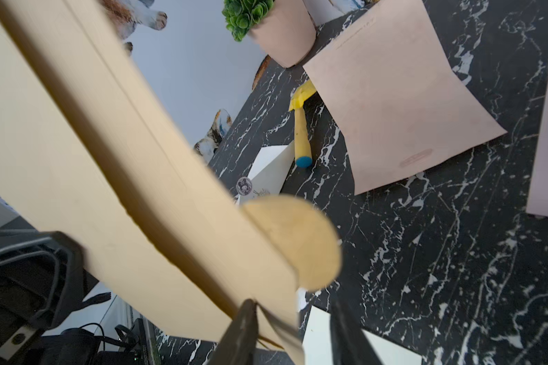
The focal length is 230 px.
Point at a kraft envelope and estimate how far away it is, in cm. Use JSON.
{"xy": [408, 115], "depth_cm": 27.4}
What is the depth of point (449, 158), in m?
0.22
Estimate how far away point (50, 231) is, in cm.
10.8
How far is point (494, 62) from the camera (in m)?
0.24
